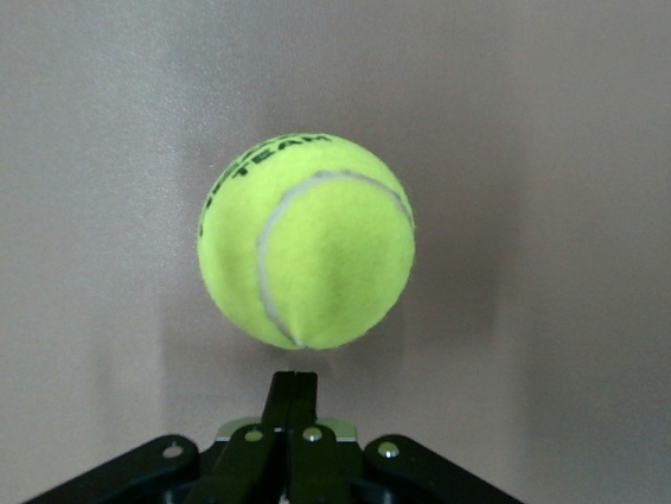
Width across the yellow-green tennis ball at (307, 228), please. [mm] 59
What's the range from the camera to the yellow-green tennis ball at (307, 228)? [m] 0.113
